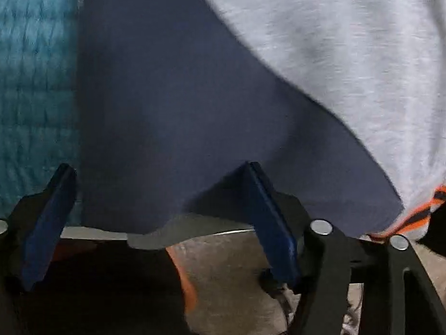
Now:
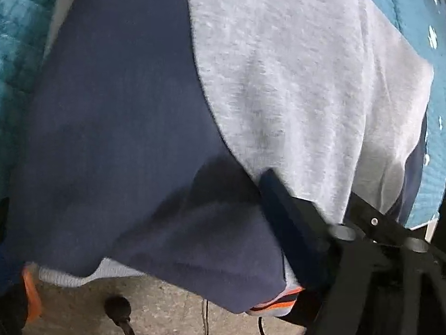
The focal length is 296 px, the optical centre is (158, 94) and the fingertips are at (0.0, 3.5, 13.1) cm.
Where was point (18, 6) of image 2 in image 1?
[56, 29]
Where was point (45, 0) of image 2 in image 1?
[74, 15]
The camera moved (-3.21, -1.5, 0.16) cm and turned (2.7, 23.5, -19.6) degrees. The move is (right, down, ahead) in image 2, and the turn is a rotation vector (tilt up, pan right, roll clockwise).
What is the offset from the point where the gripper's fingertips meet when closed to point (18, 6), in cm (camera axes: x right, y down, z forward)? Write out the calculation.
Same point in image 1: (56, 29)
Lens distortion: too large to triangulate
Depth by eye ≈ 11.5 cm
Right of the camera ≈ -6.1 cm
Down from the camera ≈ -3.8 cm
From the fingertips = (right, down, depth) - fingertips = (-6.1, -3.8, 11.5) - (0.0, 3.5, 13.1) = (-6.1, -7.3, -1.6) cm
Between the fingers? no
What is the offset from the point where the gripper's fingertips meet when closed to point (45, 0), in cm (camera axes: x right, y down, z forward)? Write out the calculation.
Same point in image 1: (74, 15)
Lens distortion: too large to triangulate
Depth by eye ≈ 12.1 cm
Right of the camera ≈ -5.1 cm
Down from the camera ≈ -4.2 cm
From the fingertips = (right, down, depth) - fingertips = (-5.1, -4.2, 12.1) - (0.0, 3.5, 13.1) = (-5.1, -7.7, -1.0) cm
Between the fingers? no
